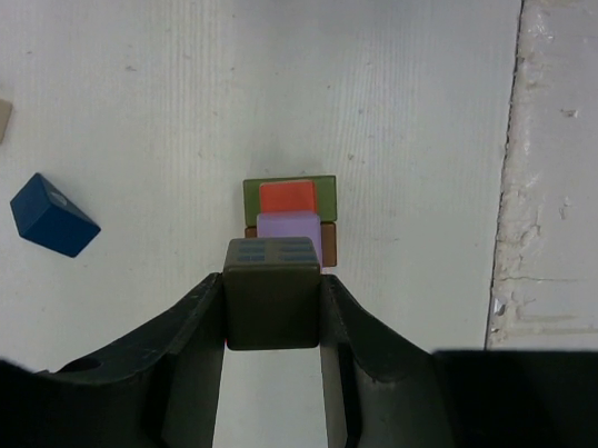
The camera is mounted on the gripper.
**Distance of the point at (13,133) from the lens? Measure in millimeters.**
287 mm.

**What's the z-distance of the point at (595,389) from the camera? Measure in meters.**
0.031 m.

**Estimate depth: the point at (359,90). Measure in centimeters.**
30.3 cm.

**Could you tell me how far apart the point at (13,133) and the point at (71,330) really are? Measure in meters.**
0.141 m.

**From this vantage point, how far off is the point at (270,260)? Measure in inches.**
5.7 in.

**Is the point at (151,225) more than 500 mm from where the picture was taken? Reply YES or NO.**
NO.

